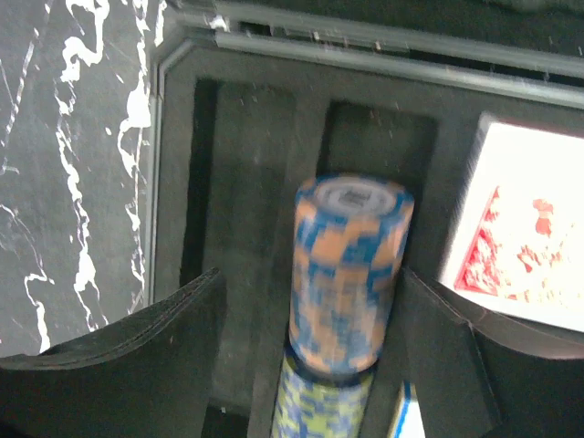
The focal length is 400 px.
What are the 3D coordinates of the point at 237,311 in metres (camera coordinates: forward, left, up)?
(0.199, 0.027, -0.046)

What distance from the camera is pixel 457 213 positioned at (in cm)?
13.3

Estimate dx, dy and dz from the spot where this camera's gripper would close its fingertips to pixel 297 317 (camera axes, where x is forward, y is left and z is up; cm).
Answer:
(0.2, 0.6, -1.7)

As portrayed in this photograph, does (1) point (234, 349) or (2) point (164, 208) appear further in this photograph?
(1) point (234, 349)

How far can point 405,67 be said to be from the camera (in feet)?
0.431

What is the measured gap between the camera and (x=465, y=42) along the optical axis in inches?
4.77

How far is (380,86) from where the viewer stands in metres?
0.135

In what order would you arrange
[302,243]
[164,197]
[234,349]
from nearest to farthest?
[302,243], [164,197], [234,349]

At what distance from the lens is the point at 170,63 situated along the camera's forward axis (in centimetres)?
15.0

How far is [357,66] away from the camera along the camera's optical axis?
13.6 centimetres

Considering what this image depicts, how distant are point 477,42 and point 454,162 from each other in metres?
0.039

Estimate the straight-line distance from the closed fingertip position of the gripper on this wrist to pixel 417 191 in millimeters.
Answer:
53

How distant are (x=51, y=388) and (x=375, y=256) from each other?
0.321ft

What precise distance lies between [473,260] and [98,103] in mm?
203

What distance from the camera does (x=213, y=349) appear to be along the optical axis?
0.423 feet

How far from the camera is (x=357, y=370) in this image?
6.00 inches

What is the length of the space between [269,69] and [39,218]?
0.189 m

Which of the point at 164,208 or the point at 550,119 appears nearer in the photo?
the point at 550,119

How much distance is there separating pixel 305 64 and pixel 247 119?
0.137 ft

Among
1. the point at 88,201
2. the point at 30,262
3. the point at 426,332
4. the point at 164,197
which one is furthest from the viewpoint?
the point at 30,262

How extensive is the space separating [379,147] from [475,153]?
4.5 cm

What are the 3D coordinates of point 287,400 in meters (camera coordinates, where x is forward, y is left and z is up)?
(0.165, 0.002, -0.076)

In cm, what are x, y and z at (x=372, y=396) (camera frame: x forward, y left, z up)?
(16.6, -3.5, -7.6)

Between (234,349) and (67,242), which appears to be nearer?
(234,349)

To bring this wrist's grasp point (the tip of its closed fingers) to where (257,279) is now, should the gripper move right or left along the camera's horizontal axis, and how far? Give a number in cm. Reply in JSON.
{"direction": "left", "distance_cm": 2.4}

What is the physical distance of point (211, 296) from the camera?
0.127 m

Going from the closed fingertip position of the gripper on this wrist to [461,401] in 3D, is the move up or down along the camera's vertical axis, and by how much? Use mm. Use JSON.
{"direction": "down", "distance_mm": 20}
